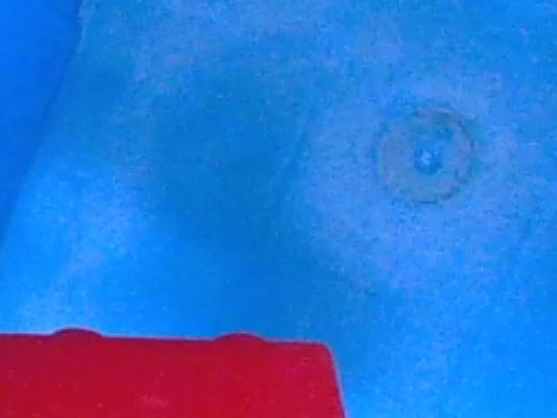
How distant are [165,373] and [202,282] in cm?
7.6

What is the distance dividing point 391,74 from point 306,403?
0.285 feet

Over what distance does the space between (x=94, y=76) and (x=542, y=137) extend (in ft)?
0.25

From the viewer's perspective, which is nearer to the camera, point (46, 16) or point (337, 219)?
point (46, 16)

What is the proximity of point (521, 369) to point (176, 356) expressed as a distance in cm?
9.4

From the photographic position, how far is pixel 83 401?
0.07 meters

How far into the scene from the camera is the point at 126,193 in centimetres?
14.4

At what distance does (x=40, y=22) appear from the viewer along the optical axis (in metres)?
0.12

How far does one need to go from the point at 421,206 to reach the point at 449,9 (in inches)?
1.29

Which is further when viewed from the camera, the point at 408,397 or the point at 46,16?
the point at 408,397

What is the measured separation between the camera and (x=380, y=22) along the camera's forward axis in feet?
0.47

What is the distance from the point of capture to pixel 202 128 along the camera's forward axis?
0.474 ft

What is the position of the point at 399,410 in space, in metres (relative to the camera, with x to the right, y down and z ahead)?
(0.021, 0.035, 0.151)

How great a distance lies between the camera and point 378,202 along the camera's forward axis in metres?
0.15

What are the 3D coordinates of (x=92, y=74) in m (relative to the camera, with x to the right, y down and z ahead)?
(-0.032, -0.023, 0.142)

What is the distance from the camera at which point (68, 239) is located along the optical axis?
0.474 feet

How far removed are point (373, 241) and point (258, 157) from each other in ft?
0.08

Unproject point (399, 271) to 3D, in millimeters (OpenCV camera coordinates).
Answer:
(20, 11, 149)

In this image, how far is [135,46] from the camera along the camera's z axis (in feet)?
0.47

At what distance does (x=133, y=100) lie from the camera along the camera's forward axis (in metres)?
0.14
